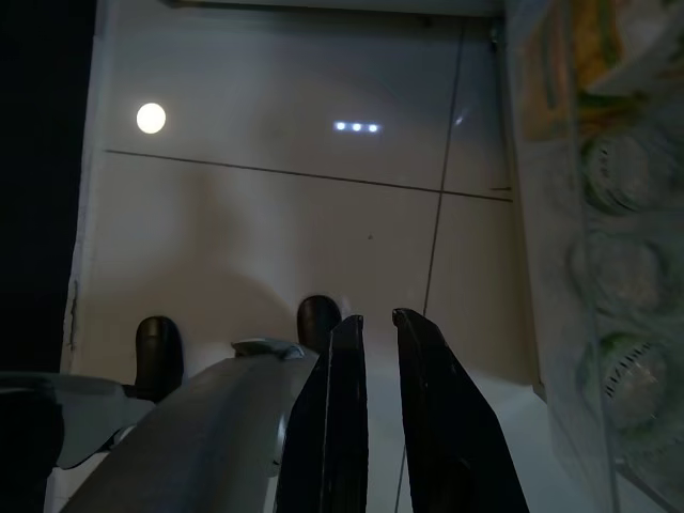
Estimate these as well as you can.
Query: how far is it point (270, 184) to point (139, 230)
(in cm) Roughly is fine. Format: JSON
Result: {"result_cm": 21}
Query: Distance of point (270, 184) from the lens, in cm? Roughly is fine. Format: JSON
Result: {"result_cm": 65}
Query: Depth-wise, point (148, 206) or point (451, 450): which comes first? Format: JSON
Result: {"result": "point (451, 450)"}
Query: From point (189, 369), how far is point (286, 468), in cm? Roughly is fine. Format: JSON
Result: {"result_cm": 64}
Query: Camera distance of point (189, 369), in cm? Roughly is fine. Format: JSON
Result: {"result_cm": 65}
